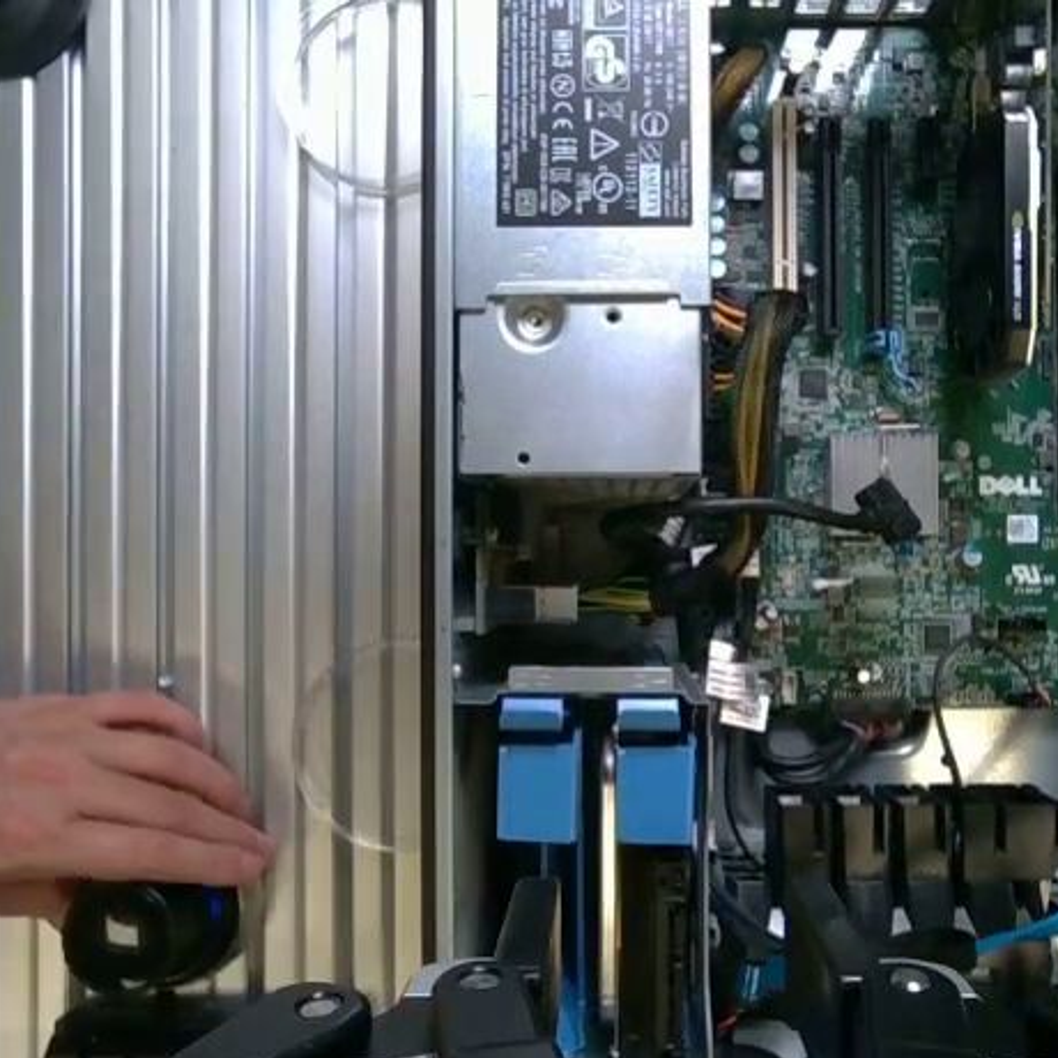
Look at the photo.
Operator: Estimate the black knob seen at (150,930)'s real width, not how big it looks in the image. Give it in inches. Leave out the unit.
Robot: 1.7
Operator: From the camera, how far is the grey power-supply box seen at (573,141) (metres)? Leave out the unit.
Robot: 0.233
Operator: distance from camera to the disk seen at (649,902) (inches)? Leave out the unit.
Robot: 9.8
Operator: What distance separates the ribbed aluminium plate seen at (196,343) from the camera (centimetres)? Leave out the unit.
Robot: 40.9
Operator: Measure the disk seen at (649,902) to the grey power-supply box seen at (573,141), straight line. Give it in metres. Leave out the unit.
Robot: 0.205
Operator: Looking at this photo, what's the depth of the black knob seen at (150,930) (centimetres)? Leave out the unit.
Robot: 35.7
